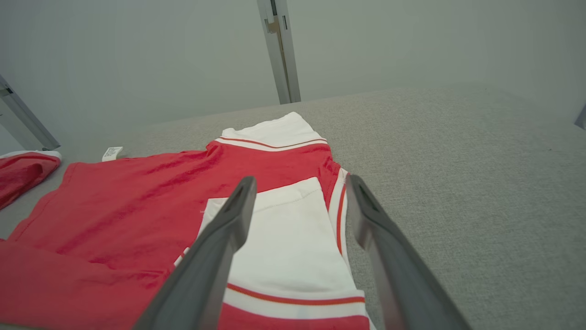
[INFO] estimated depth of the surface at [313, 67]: 714 mm.
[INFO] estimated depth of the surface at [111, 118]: 832 mm.
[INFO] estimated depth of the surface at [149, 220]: 247 mm.
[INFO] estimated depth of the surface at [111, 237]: 241 mm.
